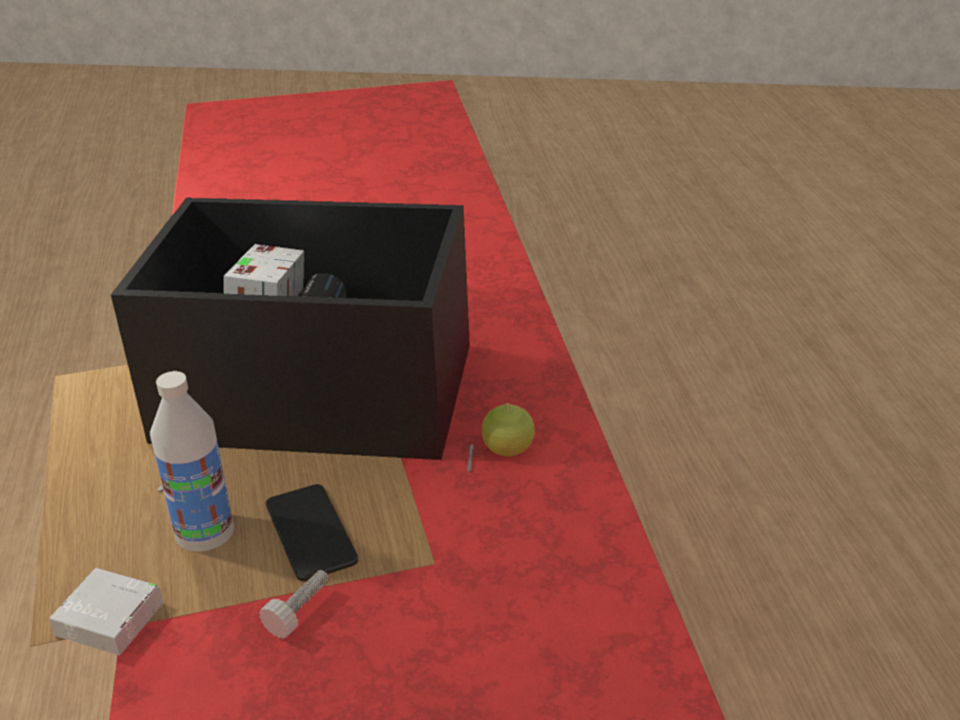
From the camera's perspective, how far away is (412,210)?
1499 millimetres

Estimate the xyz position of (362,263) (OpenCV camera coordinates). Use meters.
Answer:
(-0.160, -0.131, 1.554)

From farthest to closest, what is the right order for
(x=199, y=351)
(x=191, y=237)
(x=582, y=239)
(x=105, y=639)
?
(x=582, y=239), (x=191, y=237), (x=199, y=351), (x=105, y=639)

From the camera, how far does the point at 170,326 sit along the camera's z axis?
134.6 centimetres

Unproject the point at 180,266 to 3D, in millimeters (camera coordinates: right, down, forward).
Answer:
(-395, -123, 1505)

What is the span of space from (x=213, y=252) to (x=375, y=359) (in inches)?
14.68

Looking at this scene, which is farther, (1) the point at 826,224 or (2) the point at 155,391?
(1) the point at 826,224

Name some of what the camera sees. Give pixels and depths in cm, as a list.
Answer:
- phone (311, 532): 129.4 cm
- bottle (190, 468): 122.1 cm

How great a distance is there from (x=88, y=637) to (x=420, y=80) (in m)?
3.969

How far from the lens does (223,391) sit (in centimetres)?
139.1

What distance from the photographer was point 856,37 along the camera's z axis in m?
4.525

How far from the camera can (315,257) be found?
1.558 m

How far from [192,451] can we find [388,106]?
4.416 feet

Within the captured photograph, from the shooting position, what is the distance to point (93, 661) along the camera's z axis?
222.7 centimetres

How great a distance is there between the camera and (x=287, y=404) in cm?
139.0

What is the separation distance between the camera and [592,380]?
9.729 ft

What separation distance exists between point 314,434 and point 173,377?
25.3 cm

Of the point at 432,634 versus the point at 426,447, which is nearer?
the point at 432,634
